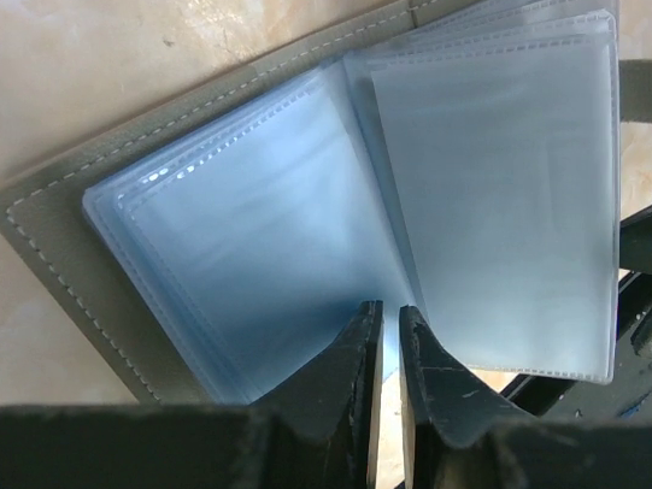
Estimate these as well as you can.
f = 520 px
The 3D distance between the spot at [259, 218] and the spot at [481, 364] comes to 84 mm.
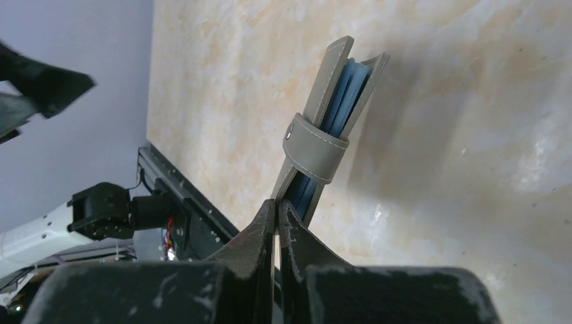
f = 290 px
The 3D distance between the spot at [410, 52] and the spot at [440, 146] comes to 63 mm.
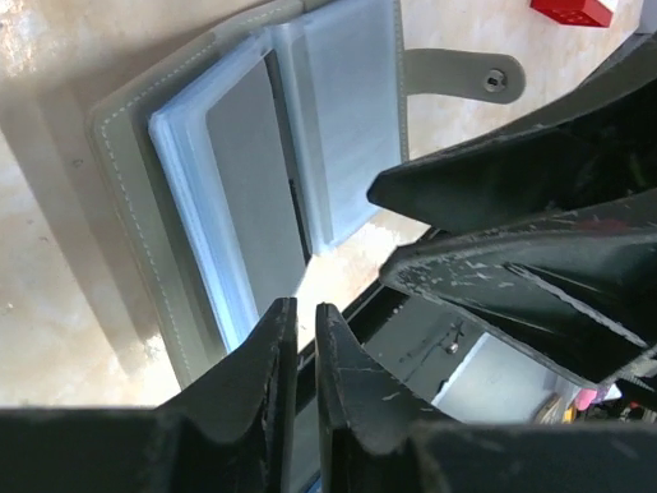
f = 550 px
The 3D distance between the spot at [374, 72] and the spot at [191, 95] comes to 97 mm.
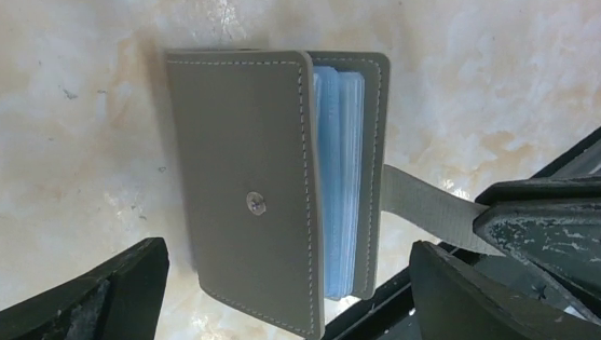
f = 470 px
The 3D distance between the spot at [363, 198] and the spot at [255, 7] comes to 90 mm.
